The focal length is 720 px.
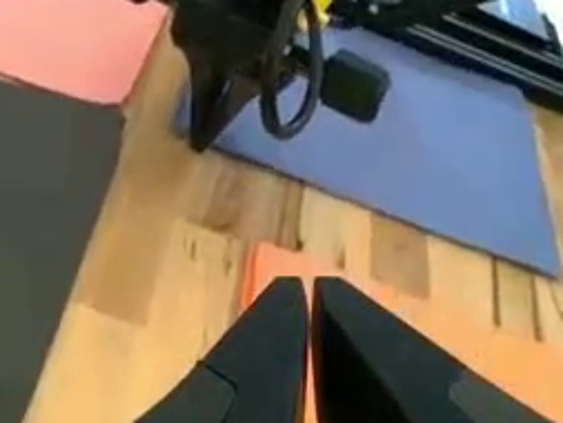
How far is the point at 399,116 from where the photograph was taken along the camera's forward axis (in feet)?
1.989

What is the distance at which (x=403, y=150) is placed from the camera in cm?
57.7

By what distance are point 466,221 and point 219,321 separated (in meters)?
0.232

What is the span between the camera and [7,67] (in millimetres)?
467

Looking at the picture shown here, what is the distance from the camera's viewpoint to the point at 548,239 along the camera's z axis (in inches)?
22.61

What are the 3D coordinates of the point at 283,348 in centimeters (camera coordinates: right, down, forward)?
(0.0, 1.5, 7.9)

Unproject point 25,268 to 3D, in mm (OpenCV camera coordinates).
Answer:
(-136, 30, 376)

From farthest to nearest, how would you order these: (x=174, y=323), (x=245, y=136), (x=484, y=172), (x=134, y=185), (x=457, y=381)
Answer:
1. (x=484, y=172)
2. (x=245, y=136)
3. (x=134, y=185)
4. (x=174, y=323)
5. (x=457, y=381)

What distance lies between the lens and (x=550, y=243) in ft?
1.873

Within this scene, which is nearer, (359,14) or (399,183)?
(399,183)

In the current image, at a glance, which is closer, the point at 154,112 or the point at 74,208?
the point at 74,208

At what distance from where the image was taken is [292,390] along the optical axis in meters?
0.070

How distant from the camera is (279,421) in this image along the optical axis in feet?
0.209

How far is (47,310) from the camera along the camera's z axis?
365mm

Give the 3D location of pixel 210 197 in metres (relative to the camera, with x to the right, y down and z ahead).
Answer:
(-0.046, -0.010, 0.463)

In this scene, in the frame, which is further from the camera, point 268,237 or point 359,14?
point 359,14

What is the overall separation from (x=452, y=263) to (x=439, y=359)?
450mm

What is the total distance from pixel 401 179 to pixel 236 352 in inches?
19.09

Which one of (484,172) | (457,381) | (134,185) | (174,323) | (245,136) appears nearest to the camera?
(457,381)

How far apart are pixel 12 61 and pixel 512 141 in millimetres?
428

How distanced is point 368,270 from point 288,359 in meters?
0.404

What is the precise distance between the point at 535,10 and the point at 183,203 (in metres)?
0.533

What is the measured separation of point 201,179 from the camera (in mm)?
471
